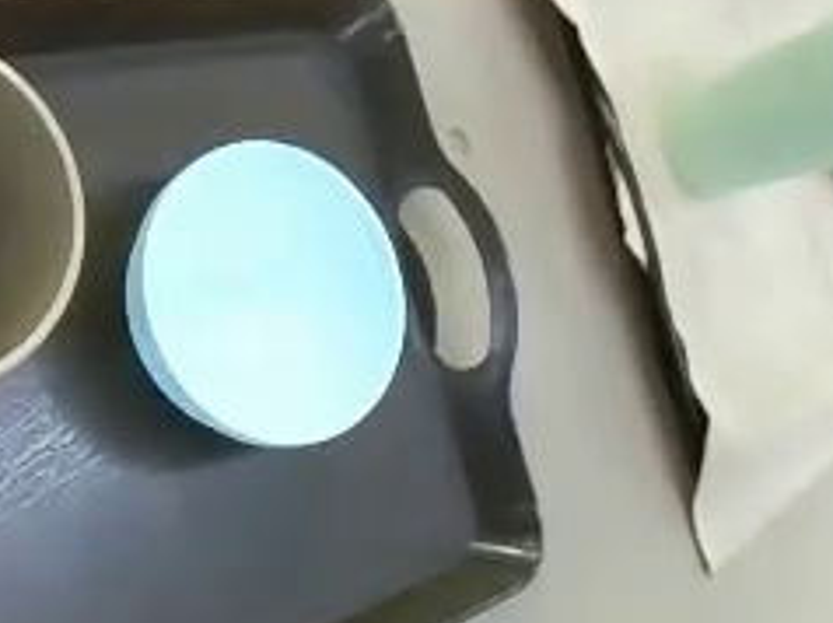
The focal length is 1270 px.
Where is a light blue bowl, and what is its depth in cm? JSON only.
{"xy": [260, 274], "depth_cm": 45.3}
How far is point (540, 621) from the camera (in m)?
0.60
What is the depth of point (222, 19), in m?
0.51
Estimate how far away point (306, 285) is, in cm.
46.5
